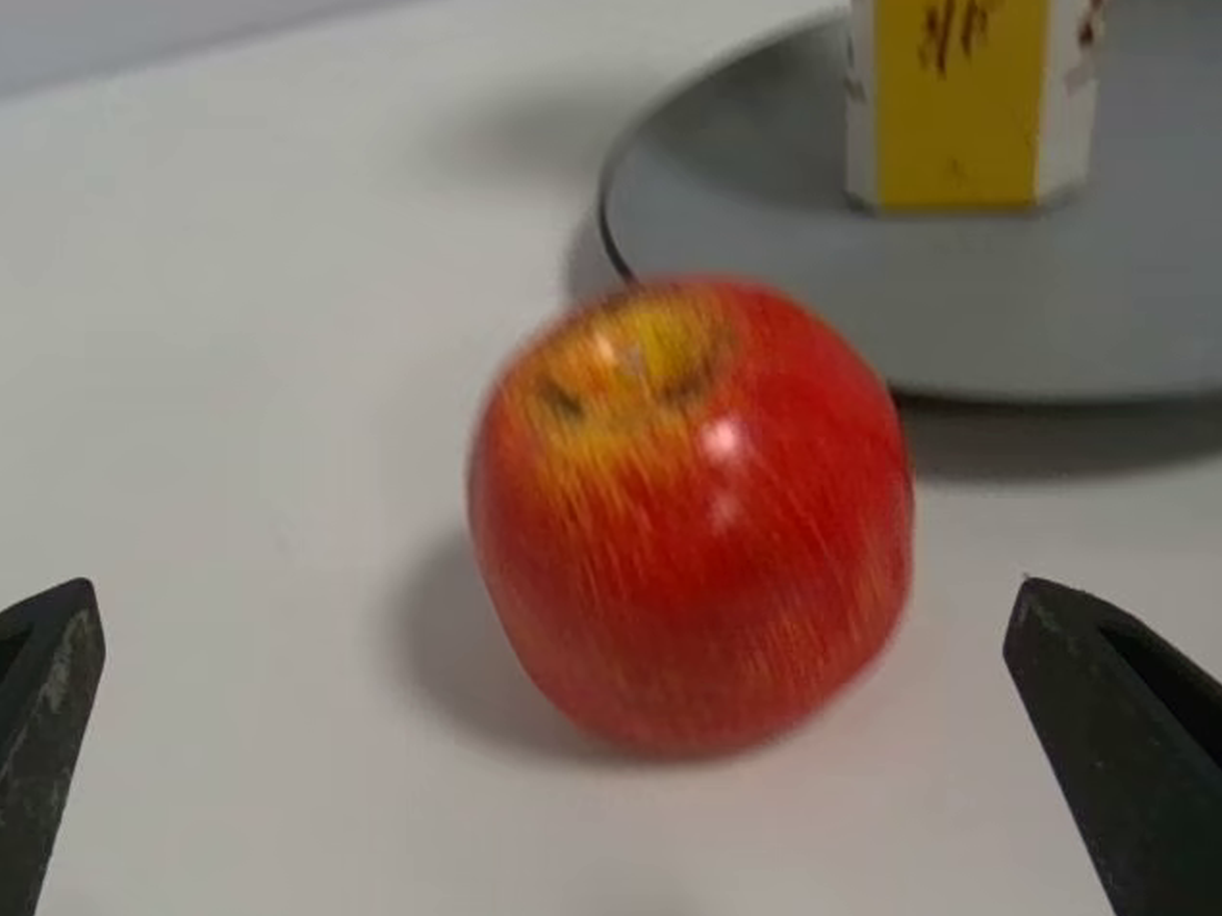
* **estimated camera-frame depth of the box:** 11 inches.
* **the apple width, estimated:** 3 inches.
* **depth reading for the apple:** 7 inches.
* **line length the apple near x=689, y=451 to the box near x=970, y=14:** 7 inches.
